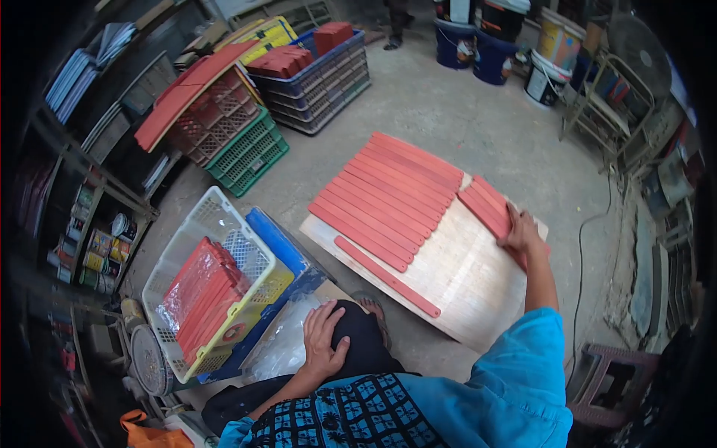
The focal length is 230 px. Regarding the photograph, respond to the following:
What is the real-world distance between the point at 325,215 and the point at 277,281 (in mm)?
220

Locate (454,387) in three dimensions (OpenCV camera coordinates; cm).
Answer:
(11.4, 19.5, 21.7)

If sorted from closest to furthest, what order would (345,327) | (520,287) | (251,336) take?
(345,327)
(520,287)
(251,336)

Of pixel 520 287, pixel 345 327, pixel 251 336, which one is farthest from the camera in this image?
pixel 251 336

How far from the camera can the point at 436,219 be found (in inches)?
21.62

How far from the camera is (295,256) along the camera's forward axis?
0.614 meters

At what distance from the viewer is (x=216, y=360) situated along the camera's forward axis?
46.8 centimetres

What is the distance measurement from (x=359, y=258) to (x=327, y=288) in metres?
0.245

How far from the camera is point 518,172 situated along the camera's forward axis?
912mm

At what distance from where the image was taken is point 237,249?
647 mm

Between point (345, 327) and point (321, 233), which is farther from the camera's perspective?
point (321, 233)

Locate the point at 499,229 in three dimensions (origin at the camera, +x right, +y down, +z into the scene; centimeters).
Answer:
(34.9, -0.1, 50.6)

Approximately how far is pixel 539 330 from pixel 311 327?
1.252 ft

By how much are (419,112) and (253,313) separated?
3.990 feet

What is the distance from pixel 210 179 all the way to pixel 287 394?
4.916 ft

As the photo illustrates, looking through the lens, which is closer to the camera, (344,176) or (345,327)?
(345,327)

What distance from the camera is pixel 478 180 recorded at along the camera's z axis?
577 millimetres

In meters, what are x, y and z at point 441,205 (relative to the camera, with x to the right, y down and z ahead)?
(0.203, -0.062, 0.559)

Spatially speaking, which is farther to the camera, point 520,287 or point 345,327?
point 520,287

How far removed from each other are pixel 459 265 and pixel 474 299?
3.57 inches

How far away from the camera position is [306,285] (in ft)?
2.188

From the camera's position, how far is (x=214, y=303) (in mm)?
481

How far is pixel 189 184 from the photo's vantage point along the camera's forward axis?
1213 mm
